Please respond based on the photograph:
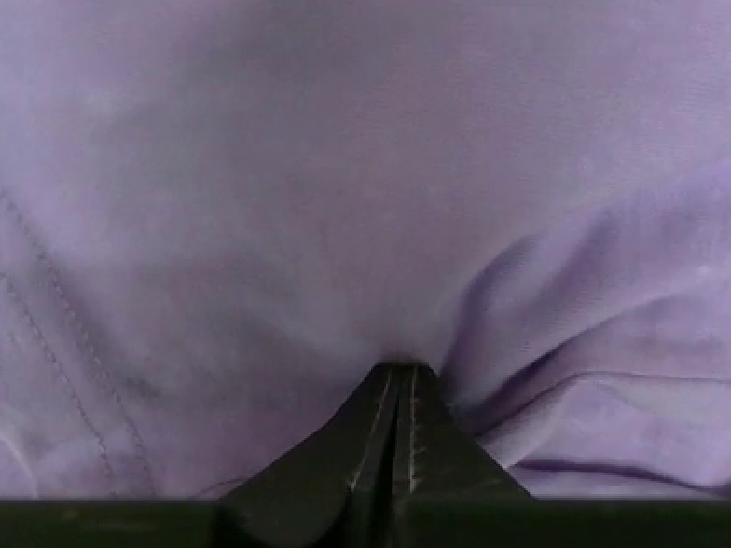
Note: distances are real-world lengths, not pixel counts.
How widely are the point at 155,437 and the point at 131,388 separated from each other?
1.3 centimetres

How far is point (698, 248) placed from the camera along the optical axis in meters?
0.13

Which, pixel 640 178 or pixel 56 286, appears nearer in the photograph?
pixel 640 178

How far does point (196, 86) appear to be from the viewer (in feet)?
0.39

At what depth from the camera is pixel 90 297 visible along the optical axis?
0.473ft

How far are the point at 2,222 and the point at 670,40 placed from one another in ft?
0.39

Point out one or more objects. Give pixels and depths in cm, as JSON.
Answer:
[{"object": "double-stitched hem", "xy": [25, 312], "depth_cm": 14.4}]

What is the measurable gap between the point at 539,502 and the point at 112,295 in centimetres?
12.3

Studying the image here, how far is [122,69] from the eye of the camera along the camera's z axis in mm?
119

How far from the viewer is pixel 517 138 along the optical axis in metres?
0.12

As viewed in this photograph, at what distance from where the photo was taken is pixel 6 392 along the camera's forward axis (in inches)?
5.96

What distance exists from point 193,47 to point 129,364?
6.8 centimetres

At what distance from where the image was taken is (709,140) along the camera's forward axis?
11.8 centimetres

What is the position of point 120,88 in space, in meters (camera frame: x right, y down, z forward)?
(-0.039, -0.029, 0.121)

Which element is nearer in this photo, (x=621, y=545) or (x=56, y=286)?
(x=621, y=545)

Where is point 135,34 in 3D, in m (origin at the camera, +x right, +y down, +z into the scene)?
(-0.035, -0.036, 0.116)

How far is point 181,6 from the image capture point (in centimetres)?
11.3

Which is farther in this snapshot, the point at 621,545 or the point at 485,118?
the point at 485,118
